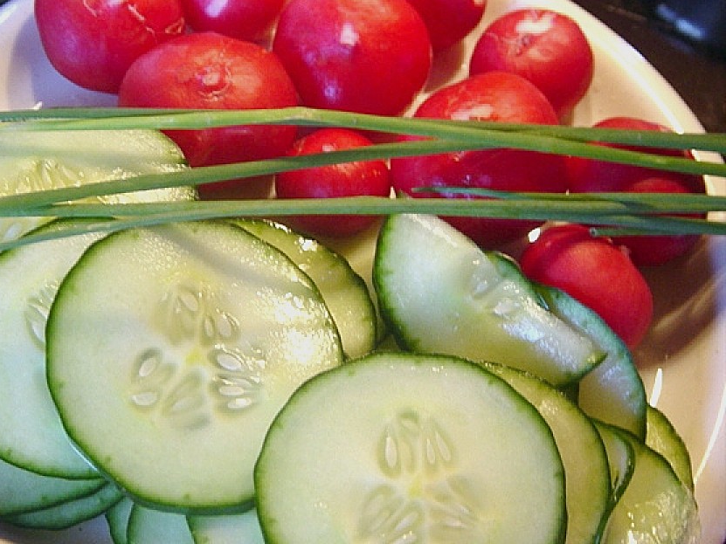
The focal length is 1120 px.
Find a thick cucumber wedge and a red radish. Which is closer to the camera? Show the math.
Thick cucumber wedge: pixel (183, 358), depth ≈ 17.0 cm
Red radish: pixel (215, 89), depth ≈ 20.1 cm
Depths: 17.0 < 20.1
Closer to the camera: thick cucumber wedge
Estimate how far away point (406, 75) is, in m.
0.215
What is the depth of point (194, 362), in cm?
17.0
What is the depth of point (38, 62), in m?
0.226
